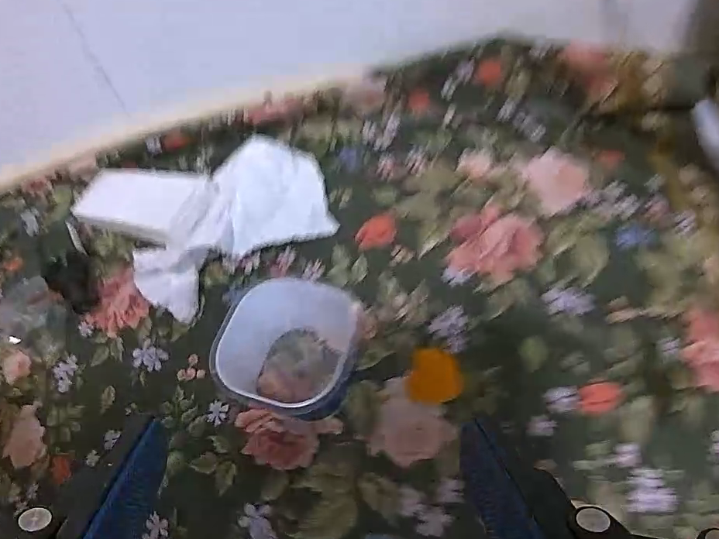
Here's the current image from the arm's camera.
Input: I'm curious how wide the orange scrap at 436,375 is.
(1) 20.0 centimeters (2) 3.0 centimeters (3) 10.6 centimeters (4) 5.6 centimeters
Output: 2
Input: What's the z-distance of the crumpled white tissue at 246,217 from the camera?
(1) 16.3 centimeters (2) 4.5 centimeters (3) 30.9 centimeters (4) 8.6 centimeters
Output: 3
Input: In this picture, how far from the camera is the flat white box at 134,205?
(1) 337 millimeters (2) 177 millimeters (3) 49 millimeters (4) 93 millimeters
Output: 1
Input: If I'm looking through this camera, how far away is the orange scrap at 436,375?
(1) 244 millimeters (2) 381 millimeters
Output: 1
